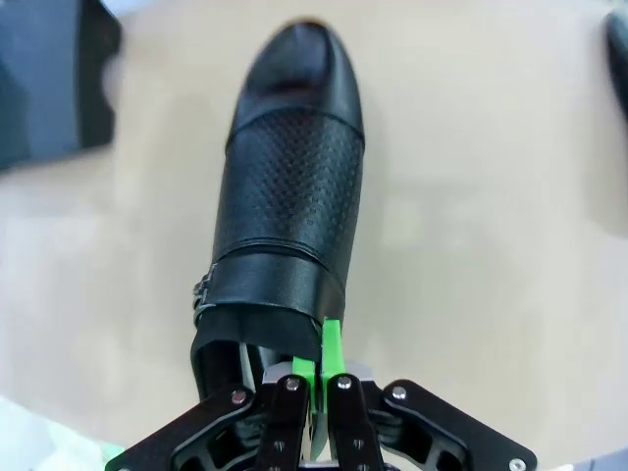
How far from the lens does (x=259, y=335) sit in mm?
128

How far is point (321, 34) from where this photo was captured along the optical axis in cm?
18.5

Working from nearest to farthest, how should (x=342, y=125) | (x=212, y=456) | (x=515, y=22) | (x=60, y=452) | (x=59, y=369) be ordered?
(x=212, y=456), (x=342, y=125), (x=515, y=22), (x=59, y=369), (x=60, y=452)

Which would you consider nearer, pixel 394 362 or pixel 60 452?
pixel 394 362

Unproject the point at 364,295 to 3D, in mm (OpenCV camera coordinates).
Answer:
(47, 49, 326)

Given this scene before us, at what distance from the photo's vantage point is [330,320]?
139 millimetres

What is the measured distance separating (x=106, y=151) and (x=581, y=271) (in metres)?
0.541

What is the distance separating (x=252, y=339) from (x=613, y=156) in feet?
1.308

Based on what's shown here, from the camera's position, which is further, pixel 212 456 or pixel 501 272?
pixel 501 272

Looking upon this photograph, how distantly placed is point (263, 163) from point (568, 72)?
1.156 ft

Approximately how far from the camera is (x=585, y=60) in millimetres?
274

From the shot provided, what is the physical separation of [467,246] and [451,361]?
113 millimetres

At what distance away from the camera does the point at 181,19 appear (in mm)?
338

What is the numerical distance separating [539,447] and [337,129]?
16.21 inches

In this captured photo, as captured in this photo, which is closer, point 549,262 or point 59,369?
point 549,262

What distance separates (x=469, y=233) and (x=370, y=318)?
0.403 feet

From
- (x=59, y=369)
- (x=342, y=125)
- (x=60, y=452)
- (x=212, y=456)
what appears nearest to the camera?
(x=212, y=456)

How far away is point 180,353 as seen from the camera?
0.357m

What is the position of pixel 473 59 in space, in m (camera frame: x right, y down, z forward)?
(0.159, -0.183, 0.297)

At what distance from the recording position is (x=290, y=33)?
0.617 ft

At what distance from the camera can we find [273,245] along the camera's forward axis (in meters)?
0.146

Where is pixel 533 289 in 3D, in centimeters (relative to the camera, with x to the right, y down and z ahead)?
(21.5, 4.6, 30.1)

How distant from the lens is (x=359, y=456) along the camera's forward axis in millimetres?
73
